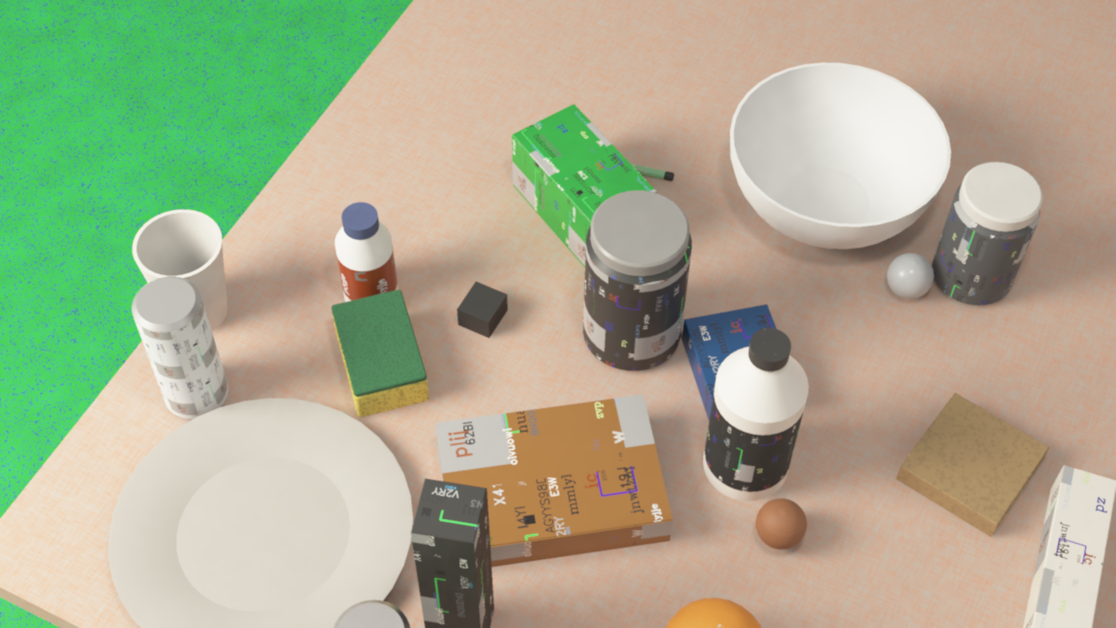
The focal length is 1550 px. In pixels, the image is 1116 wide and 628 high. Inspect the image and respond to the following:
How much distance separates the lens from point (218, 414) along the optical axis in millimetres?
1270

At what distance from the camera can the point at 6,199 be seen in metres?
2.368

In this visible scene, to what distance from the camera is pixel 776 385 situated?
1.136 m

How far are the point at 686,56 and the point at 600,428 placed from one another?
18.21 inches

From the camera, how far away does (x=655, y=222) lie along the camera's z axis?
1220 millimetres

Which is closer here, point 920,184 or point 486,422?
point 486,422

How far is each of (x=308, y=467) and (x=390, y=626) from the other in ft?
0.828

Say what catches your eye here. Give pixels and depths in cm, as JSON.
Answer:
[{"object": "bottle", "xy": [364, 253], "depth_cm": 128.3}, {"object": "block", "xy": [482, 309], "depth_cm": 132.2}]

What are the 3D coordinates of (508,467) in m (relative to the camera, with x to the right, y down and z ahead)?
(-0.039, 0.121, 1.220)

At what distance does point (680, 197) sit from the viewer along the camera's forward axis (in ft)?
4.685

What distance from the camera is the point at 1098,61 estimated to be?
1534 mm

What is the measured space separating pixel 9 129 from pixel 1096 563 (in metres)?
1.871

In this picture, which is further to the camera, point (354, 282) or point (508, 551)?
point (354, 282)

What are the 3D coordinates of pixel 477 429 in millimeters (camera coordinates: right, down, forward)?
(-65, 93, 1240)

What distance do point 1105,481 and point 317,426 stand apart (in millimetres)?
627

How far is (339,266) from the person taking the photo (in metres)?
1.311

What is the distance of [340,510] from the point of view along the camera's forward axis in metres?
1.231

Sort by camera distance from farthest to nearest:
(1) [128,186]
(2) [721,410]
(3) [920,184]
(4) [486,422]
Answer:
1. (1) [128,186]
2. (3) [920,184]
3. (4) [486,422]
4. (2) [721,410]
